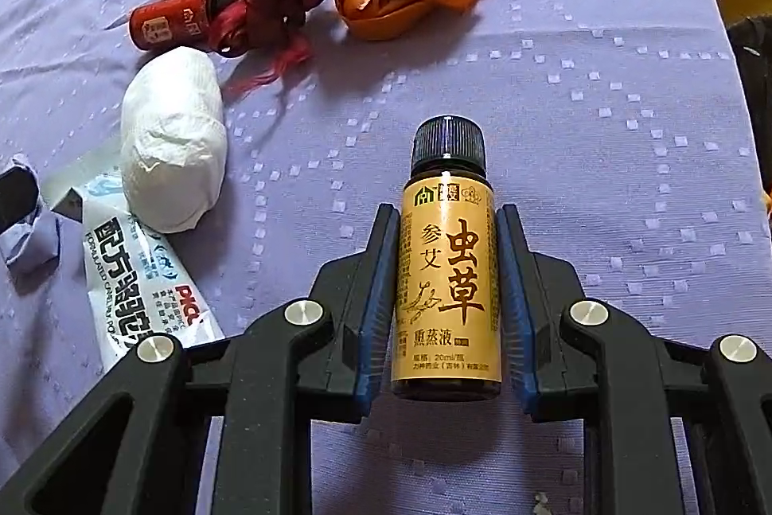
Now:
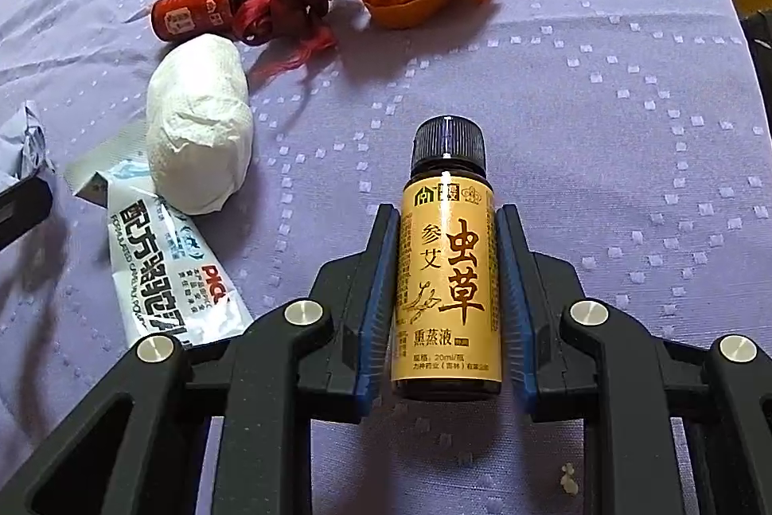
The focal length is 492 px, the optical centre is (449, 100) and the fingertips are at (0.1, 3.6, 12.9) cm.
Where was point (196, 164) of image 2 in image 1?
[168, 184]
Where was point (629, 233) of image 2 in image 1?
[607, 260]
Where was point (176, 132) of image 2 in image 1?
[147, 151]
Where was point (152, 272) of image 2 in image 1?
[126, 292]
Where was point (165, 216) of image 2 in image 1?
[139, 235]
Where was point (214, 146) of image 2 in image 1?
[185, 166]
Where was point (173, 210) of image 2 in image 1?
[147, 229]
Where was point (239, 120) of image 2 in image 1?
[211, 139]
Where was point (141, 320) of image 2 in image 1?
[115, 340]
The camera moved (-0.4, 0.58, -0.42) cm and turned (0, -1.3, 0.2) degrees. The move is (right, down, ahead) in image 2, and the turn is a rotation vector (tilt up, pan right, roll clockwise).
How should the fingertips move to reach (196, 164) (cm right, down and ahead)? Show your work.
Match in image 1: (168, 184)
Lens distortion: too large to triangulate
Estimated depth ≈ 13.3 cm
Right of the camera ≈ -7.6 cm
Down from the camera ≈ 1.9 cm
From the fingertips = (right, down, depth) - fingertips = (-7.6, 1.9, 13.3) - (0.1, 3.6, 12.9) = (-7.7, -1.7, 0.4) cm
Between the fingers? no
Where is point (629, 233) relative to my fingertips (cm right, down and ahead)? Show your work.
Match in image 1: (607, 260)
Lens distortion: large, but it mostly cancels out here
Without the rotation = (607, 260) rotated by (0, 1.3, -0.2) degrees = (620, 261)
Shift in y = 261 - 233 = 28 px
Pixels from centre = 261 - 100 = 161 px
Depth = (focal length · move down - pixels from centre · move ahead) / shift = (492 · 0.58 - 161 · (-0.42)) / 28 = (285.36 - (-67.62)) / 28 = 352.98 / 28 = 12.6 cm
Right of the camera ≈ 5.0 cm
Down from the camera ≈ 3.7 cm
From the fingertips = (right, down, depth) - fingertips = (5.0, 3.7, 12.6) - (0.1, 3.6, 12.9) = (4.9, 0.1, -0.3) cm
Between the fingers? maybe
